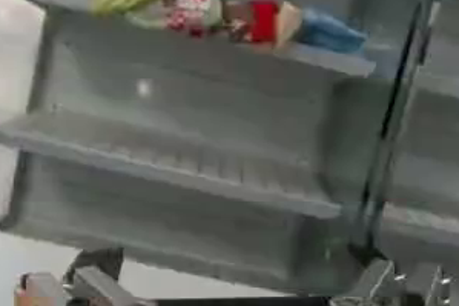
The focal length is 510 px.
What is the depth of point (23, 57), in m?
1.419
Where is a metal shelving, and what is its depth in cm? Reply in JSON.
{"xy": [75, 137], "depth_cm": 132.5}
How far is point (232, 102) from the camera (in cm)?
158.1
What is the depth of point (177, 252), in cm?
163.3
